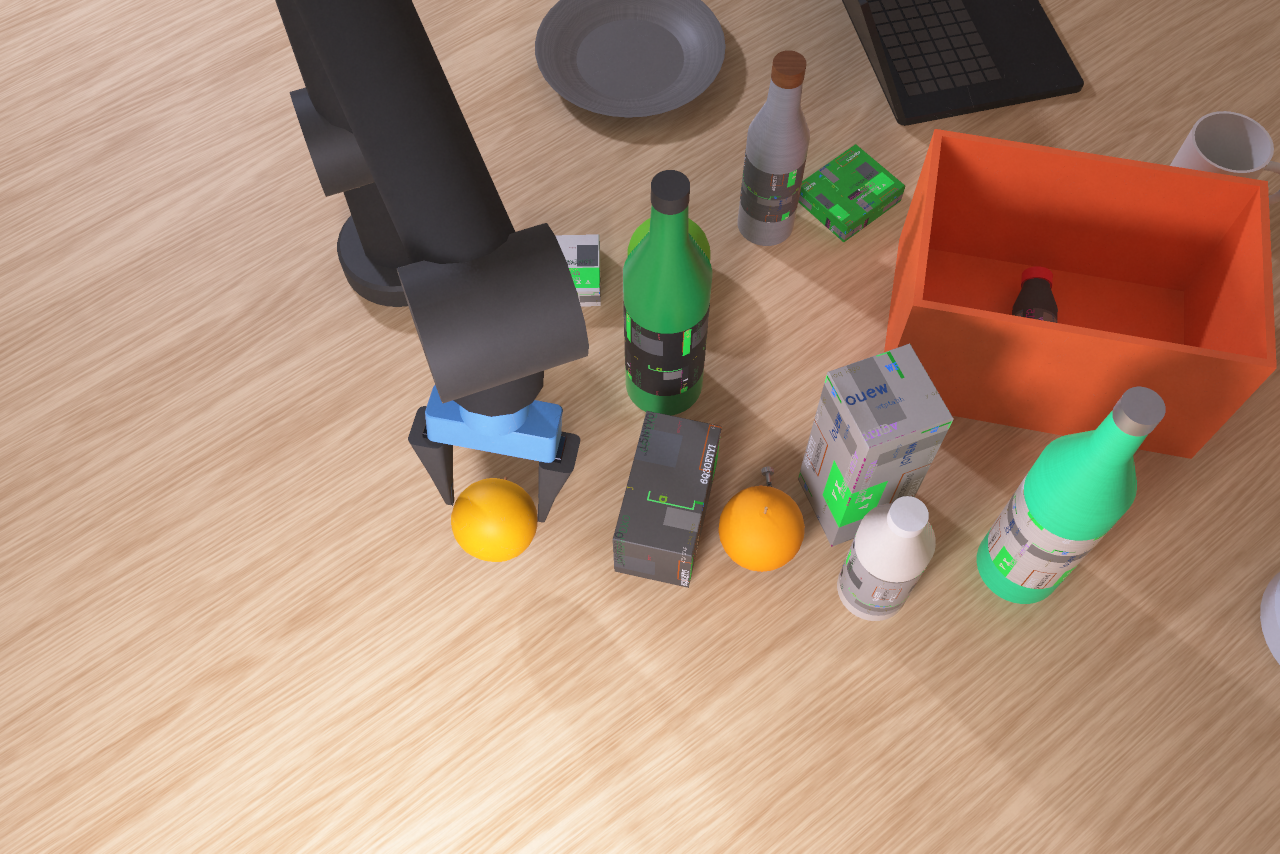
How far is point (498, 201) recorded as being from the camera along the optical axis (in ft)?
2.552

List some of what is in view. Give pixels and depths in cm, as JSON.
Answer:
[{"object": "box", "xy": [666, 499], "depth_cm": 101.5}, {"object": "bottle", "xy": [775, 156], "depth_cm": 111.3}]

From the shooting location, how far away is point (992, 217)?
1.168 m

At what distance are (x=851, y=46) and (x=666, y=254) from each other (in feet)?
1.868

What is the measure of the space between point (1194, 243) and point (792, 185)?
0.393 meters

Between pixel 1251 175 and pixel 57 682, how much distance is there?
1.224 meters

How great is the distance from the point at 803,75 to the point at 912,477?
1.215 feet

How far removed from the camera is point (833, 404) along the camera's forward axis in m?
0.944

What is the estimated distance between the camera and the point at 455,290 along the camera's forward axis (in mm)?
741

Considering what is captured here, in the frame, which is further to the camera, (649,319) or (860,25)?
(860,25)

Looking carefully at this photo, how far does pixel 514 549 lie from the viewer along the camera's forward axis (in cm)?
98.7

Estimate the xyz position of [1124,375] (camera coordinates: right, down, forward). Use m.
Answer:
(0.422, -0.045, 1.023)

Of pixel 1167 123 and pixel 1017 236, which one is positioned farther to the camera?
pixel 1167 123

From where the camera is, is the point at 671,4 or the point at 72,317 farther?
the point at 671,4

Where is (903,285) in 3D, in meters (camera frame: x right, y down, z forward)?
(0.248, -0.133, 1.107)

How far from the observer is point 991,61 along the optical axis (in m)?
1.340

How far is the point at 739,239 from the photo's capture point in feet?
4.070

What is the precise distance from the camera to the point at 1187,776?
0.983 m
